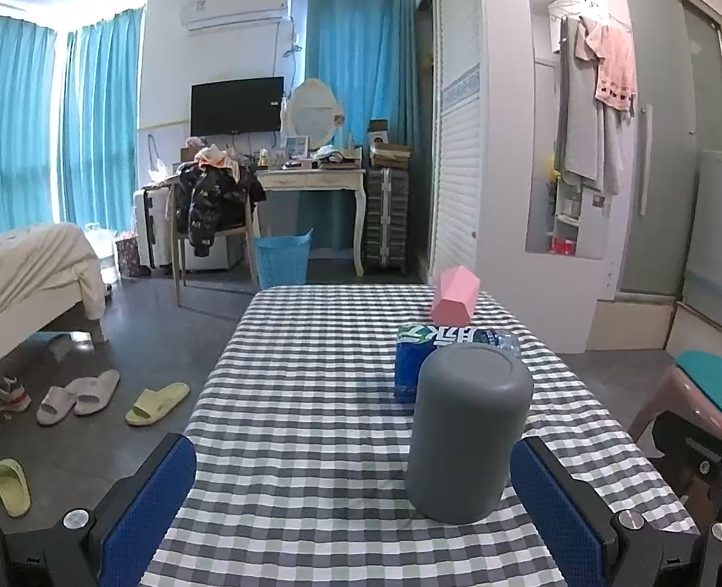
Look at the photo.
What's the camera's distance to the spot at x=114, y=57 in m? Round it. 2.4 m
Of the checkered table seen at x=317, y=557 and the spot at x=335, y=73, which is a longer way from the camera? The spot at x=335, y=73
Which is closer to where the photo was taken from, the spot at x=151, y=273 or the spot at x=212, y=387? The spot at x=212, y=387
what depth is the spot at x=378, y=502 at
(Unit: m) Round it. 0.2 m
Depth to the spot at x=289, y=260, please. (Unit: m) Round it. 2.1 m
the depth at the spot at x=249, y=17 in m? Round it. 2.3 m
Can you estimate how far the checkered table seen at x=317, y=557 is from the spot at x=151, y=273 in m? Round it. 2.8 m
